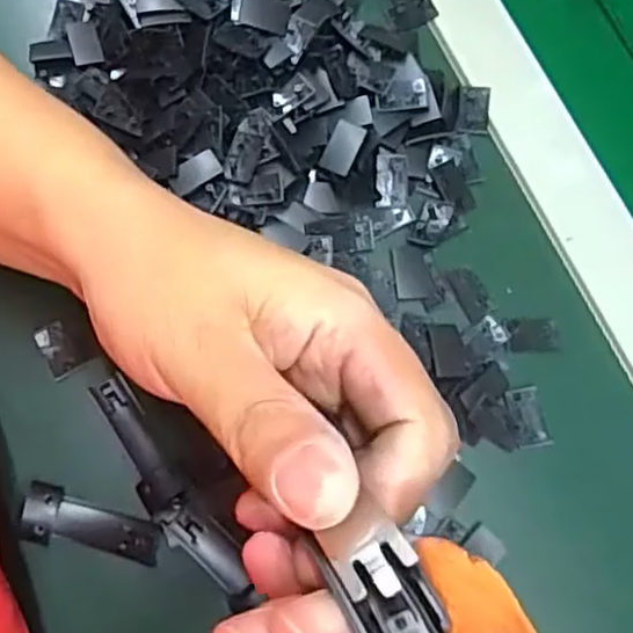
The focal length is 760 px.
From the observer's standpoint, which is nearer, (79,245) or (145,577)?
(79,245)

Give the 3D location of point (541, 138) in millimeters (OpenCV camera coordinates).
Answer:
(115, -93, 398)

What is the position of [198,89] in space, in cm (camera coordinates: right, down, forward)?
(-5.7, -11.1, 35.6)

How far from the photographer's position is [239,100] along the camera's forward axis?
35.5 cm

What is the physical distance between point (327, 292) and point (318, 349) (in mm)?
14

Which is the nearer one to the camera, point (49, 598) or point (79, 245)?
point (79, 245)

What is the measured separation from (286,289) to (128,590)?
210 millimetres

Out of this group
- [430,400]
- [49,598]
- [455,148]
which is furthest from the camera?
[455,148]

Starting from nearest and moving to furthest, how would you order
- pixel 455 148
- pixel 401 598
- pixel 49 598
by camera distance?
pixel 401 598 < pixel 49 598 < pixel 455 148

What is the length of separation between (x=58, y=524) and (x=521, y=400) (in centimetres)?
21.5

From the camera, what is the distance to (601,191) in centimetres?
39.4

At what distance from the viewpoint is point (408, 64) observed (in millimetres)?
381

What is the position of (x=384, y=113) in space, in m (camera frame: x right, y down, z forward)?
(0.034, -0.102, 0.374)

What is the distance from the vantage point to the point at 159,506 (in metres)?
0.335

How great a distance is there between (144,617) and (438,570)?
0.740ft

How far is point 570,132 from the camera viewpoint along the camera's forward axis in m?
0.402

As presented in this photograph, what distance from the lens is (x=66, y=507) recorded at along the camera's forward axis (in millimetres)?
336

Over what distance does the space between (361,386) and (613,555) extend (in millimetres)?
235

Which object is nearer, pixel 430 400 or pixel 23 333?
pixel 430 400

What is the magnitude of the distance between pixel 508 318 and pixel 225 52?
0.186 meters

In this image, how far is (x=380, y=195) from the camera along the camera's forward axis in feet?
1.236

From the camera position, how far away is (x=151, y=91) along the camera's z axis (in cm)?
35.5

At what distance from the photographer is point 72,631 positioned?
33.5cm
